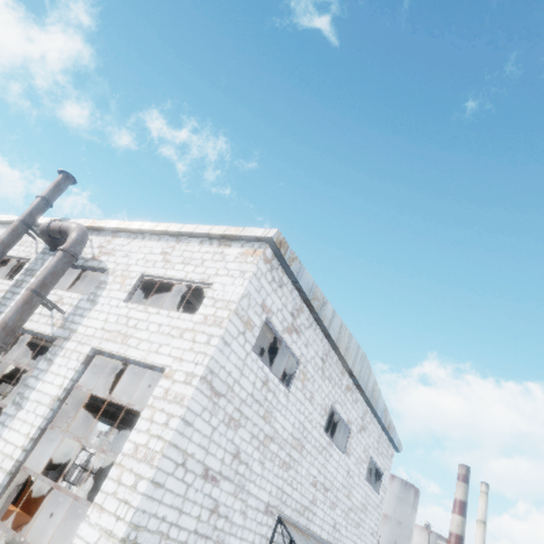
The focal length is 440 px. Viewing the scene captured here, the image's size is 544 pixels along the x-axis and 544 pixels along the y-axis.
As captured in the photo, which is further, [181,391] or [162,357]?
[162,357]

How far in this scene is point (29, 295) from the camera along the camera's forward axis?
1347 cm

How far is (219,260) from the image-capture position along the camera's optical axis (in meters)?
12.9

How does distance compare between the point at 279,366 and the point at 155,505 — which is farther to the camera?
the point at 279,366

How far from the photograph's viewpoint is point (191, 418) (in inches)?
419

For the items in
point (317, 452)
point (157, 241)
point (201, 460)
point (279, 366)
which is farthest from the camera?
point (279, 366)

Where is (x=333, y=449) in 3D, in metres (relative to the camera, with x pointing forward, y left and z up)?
(18.14, -2.48, -6.88)

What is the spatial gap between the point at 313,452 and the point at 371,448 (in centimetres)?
698

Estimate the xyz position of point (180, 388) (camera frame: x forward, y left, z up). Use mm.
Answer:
(10796, 2135, -2674)

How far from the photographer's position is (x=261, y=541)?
13954 mm

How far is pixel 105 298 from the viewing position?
549 inches

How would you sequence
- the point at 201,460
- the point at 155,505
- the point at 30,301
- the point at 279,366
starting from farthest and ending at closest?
the point at 279,366 > the point at 30,301 > the point at 201,460 > the point at 155,505

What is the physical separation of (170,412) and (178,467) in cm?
117

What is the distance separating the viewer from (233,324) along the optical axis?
38.1 feet

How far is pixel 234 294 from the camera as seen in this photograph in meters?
11.9

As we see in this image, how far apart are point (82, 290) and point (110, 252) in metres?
9.05

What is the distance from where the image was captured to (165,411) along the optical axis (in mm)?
10585

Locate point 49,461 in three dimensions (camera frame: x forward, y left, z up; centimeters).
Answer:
(2635, 1228, -1034)

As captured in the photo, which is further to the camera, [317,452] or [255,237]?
[317,452]

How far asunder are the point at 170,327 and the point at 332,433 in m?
18.4

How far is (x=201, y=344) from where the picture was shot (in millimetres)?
11318

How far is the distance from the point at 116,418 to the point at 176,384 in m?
25.6

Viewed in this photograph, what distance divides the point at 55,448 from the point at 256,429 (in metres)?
18.9
